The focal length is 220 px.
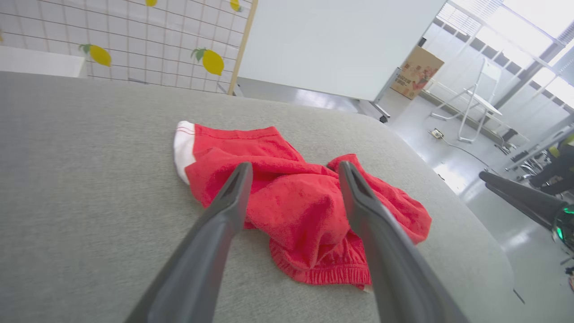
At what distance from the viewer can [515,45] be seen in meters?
2.485

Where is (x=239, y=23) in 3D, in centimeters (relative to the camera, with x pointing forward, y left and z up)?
(73.1, 15.6, 43.4)

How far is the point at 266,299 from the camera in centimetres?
17.4

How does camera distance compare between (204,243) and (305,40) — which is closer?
(204,243)

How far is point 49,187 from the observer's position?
164 millimetres

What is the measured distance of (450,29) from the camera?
2.868 metres

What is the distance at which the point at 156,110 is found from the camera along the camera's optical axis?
0.920 ft

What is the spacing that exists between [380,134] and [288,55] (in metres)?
0.740

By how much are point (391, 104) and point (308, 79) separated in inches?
49.52

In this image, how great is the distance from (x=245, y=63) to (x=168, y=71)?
1.253 ft

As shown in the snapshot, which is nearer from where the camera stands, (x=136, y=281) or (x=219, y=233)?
(x=219, y=233)

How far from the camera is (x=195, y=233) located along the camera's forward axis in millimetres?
69

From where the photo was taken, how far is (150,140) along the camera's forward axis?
0.239 m

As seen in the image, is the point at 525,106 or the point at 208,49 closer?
the point at 208,49

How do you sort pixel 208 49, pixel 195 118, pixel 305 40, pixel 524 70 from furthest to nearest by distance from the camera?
1. pixel 524 70
2. pixel 305 40
3. pixel 208 49
4. pixel 195 118

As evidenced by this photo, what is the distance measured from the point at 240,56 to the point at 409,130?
1550mm

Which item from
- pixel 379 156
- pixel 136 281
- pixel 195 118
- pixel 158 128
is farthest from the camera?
pixel 379 156

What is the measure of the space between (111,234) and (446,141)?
239.3cm

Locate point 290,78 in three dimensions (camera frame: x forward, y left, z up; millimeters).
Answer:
(1198, -23, 407)

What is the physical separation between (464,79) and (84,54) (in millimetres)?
3894

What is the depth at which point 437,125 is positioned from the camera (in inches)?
85.38

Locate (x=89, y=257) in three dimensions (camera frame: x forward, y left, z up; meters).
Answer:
(0.145, 0.137, -0.073)

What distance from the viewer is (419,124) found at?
2008 mm
